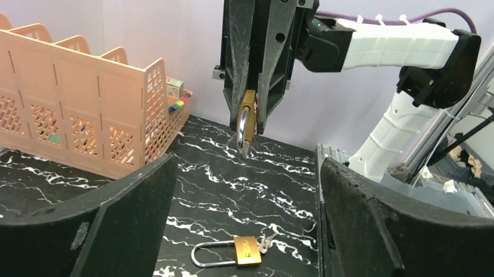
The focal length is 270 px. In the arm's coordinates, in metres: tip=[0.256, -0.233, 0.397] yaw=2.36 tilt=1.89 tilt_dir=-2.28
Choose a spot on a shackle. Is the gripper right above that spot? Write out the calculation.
Shackle: pixel (243, 137)
Going straight down, the gripper lands: below the picture
Gap right in the picture ~ 0.000 m
Gap up in the picture ~ 0.037 m
Picture right, in the arm's axes = (cos(yaw), sin(yaw)) = (cos(2.36), sin(2.36)) = (-0.710, 0.704)
Picture up, in the arm's axes = (-sin(yaw), cos(yaw)) = (-0.704, -0.710)
Move = gap right * picture right + gap up * picture up = 0.000 * (-0.710, 0.704) + 0.037 * (-0.704, -0.710) = (-0.026, -0.026) m
Goal = tip + move = (0.256, -0.233) + (-0.026, -0.026) = (0.230, -0.259) m
Distance to move = sqrt((-0.026)**2 + (-0.026)**2) = 0.037 m
Lined up (within 0.02 m)? 0.037 >= 0.02, so no
